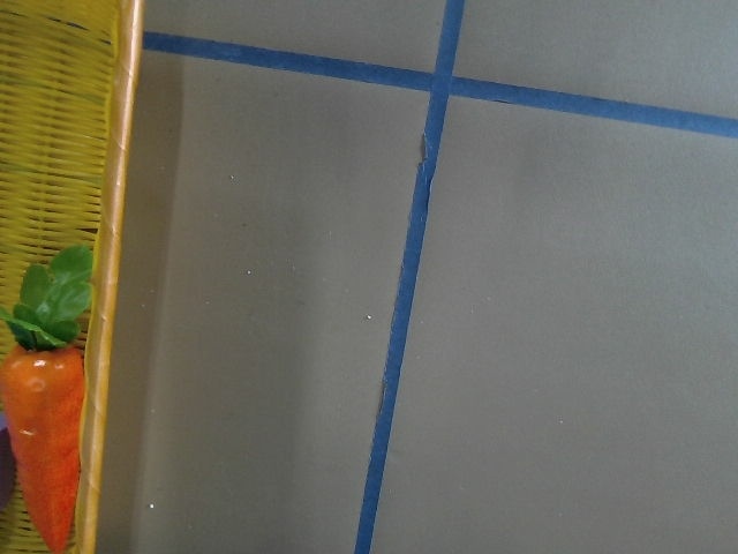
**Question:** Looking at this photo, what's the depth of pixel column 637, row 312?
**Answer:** Looks like 319 millimeters.

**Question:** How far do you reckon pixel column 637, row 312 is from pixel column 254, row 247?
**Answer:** roughly 232 millimeters

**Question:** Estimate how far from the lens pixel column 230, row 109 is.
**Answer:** That's 305 millimeters.

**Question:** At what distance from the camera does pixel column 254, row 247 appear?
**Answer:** The camera is 319 millimeters from pixel column 254, row 247.

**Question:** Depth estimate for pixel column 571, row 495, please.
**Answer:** It's 339 millimeters away.

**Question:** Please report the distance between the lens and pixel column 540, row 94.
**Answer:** 300 millimeters from the camera.

